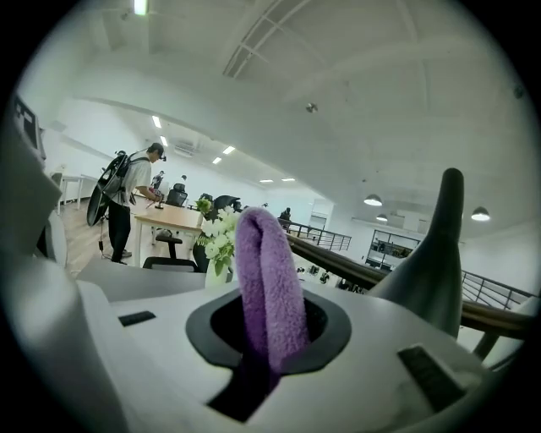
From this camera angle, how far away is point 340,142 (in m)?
2.56

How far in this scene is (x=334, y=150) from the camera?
9.385ft

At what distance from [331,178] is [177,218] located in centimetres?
409.4

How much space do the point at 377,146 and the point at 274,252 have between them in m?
3.62

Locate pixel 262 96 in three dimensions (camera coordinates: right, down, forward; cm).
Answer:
(-17.7, -217.3, 185.6)

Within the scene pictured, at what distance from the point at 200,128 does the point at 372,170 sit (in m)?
4.25

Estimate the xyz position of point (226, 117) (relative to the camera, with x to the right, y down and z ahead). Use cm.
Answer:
(-81.9, -177.1, 191.7)

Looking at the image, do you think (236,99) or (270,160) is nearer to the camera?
(236,99)

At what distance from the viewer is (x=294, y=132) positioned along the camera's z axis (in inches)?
100.06

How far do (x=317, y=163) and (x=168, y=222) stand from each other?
11.535 ft

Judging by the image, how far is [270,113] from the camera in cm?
213.6

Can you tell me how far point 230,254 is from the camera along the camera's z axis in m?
0.34

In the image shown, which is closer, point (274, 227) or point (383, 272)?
point (274, 227)

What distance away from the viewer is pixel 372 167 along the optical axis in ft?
9.42

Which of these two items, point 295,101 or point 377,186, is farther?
point 377,186

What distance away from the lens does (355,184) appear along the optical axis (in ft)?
12.58

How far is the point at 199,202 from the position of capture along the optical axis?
132.5 cm

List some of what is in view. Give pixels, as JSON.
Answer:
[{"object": "lamp", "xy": [432, 271]}, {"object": "cloth", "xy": [270, 288]}]
